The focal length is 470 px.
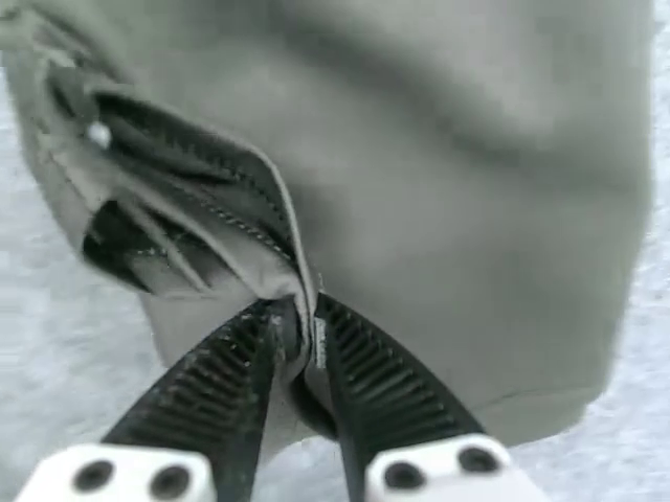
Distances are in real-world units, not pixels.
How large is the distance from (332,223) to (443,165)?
0.036 metres

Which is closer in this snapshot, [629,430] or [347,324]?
[347,324]

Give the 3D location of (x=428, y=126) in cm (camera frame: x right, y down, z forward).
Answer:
(2.8, -3.3, 13.2)

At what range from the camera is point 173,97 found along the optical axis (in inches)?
4.95

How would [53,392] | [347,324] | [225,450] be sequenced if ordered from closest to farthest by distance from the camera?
1. [225,450]
2. [347,324]
3. [53,392]

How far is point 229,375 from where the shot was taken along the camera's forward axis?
99 millimetres

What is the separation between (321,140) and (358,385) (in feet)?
0.222

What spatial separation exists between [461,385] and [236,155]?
112 millimetres

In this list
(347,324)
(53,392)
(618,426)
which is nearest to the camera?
(347,324)

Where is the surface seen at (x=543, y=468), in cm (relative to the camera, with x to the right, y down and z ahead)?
(9.3, 9.7, 20.7)

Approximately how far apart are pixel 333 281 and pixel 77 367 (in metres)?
0.097

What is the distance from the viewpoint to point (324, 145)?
0.133 metres

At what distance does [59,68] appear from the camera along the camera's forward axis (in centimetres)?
12.0

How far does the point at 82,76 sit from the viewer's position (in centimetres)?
12.2

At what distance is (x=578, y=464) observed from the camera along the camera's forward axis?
8.16 inches

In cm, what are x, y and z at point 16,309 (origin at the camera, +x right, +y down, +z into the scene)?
(-10.3, 2.1, 15.7)

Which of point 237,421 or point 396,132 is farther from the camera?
point 396,132

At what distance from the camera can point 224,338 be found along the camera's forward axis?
0.111m

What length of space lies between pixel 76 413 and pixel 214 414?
0.391 feet

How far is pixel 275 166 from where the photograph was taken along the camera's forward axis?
134 millimetres

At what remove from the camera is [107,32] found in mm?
119

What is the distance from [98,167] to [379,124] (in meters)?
0.077

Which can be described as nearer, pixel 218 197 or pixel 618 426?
pixel 218 197
